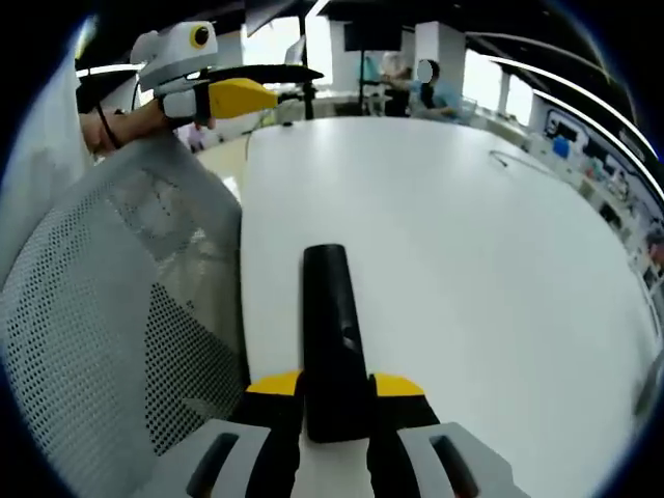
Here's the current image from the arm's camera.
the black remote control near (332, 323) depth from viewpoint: 128 millimetres
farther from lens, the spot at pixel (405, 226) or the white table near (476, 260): The spot at pixel (405, 226)
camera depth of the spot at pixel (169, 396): 98 millimetres
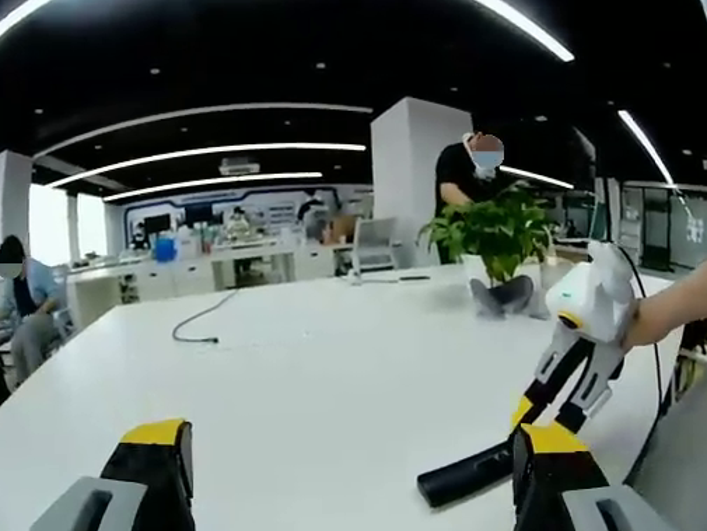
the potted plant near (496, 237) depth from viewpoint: 691 millimetres
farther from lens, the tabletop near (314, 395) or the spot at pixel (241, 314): The spot at pixel (241, 314)
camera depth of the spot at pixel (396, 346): 528 millimetres
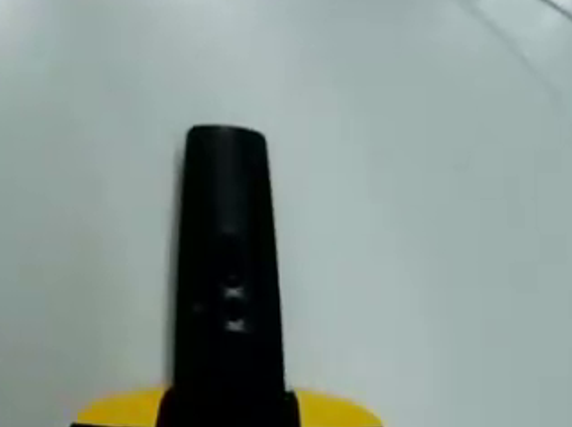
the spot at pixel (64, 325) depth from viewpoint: 127 millimetres
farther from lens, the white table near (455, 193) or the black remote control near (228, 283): The white table
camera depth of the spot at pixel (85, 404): 114 millimetres
